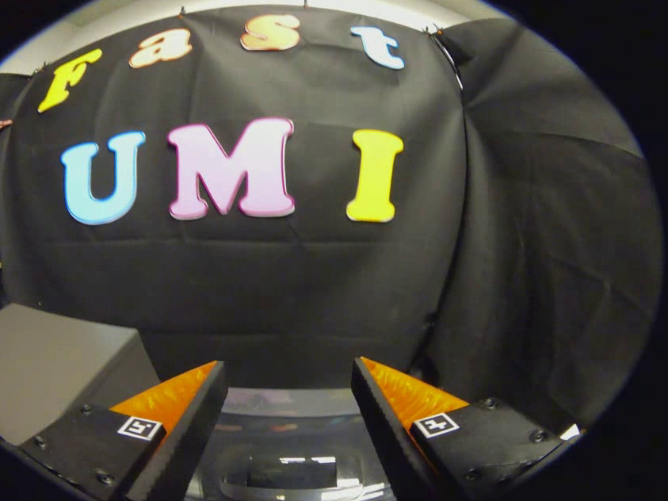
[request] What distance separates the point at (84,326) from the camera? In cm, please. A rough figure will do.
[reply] 22 cm
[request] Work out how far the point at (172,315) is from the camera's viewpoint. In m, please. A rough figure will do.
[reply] 0.67 m
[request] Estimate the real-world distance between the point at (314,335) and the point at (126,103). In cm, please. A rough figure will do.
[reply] 106 cm
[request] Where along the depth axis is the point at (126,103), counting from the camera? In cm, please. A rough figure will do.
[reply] 46 cm
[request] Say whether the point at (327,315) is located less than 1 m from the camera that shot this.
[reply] Yes
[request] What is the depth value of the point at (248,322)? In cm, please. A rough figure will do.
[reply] 74 cm
